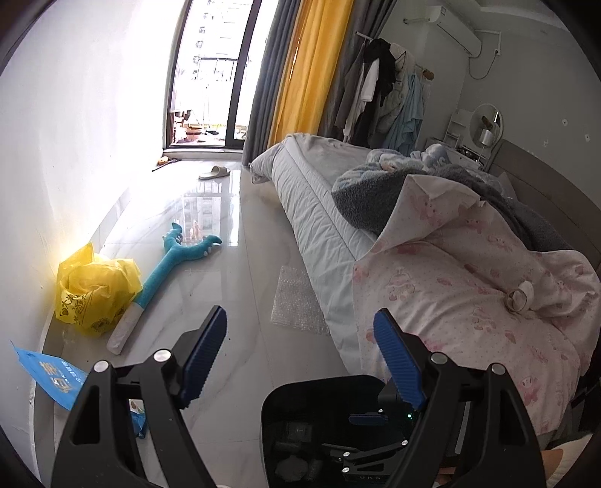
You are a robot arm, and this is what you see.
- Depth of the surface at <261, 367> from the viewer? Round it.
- 58cm
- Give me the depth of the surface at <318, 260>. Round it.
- 59cm
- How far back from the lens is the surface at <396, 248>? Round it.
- 40cm
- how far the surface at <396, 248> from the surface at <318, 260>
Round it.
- 23cm
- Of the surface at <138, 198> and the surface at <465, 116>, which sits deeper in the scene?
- the surface at <465, 116>
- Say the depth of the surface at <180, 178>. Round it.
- 144cm
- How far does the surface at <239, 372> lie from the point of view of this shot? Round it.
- 55cm
